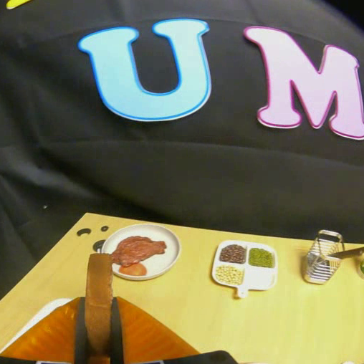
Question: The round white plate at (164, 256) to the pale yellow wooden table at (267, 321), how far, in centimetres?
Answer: Roughly 32.2 centimetres

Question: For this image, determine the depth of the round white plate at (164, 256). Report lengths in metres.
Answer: Roughly 0.571 metres

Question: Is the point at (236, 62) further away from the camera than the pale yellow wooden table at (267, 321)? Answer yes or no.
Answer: Yes

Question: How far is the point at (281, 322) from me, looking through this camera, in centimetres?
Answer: Roughly 37.8 centimetres

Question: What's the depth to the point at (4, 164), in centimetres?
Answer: Roughly 65.5 centimetres

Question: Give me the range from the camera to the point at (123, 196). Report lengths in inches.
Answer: Roughly 29.3 inches

